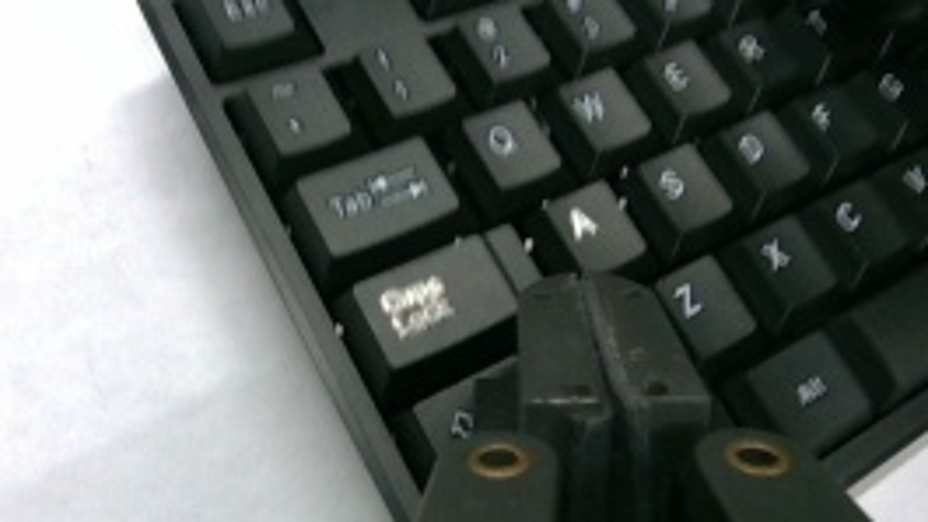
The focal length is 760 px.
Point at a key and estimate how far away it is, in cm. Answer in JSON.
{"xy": [372, 208], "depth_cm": 11.6}
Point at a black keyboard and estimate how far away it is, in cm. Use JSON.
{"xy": [520, 89], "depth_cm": 13.3}
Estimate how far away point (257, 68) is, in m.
0.126
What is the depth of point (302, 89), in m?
0.122
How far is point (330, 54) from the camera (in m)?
0.130
